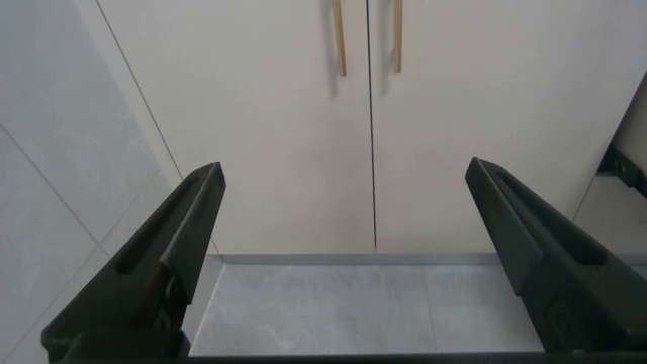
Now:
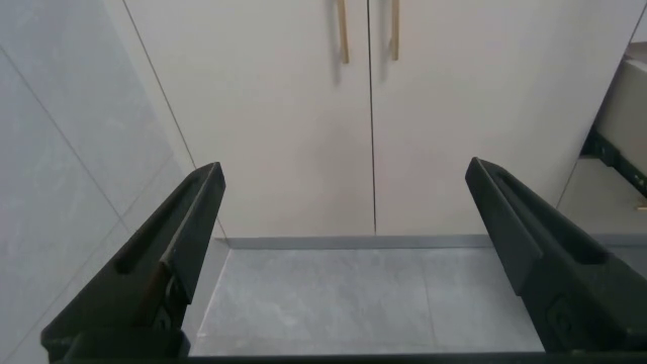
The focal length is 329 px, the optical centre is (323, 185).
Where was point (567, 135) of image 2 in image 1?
[583, 152]
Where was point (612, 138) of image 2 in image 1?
[633, 156]
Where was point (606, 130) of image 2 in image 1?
[627, 148]
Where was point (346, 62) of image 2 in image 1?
[343, 74]
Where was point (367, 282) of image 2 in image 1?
[367, 301]
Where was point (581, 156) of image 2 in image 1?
[599, 173]
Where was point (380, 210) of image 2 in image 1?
[381, 227]
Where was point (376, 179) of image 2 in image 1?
[376, 196]
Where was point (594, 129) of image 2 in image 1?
[614, 145]
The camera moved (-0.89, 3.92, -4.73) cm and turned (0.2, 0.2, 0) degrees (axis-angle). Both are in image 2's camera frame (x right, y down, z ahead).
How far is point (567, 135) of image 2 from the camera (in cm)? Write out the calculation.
In image 1: (583, 152)
Lens distortion: small
Without the rotation = (583, 152) rotated by (-0.2, -0.2, 0) degrees = (581, 153)
Parallax in y = 153 − 135 = 18 px
Pixels from centre = 153 − 185 = -32 px
Depth = (focal length × move down − pixels from centre × move ahead) / parallax = (329 × 3.92 − (-32) × (-4.73)) / 18 = (1289.68 − 151.36) / 18 = 1138.32 / 18 = 63.2 cm
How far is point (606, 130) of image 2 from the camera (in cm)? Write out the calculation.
In image 1: (627, 148)
Lens distortion: small
Without the rotation = (627, 148) rotated by (-0.2, -0.2, 0) degrees = (625, 149)
Parallax in x = 625 − 606 = 19 px
Pixels from centre = 625 − 323 = 302 px
Depth = (focal length × move right − pixels from centre × move ahead) / parallax = (329 × (-0.89) − 302 × (-4.73)) / 19 = (-292.81 − (-1428.46)) / 19 = 1135.65 / 19 = 59.8 cm
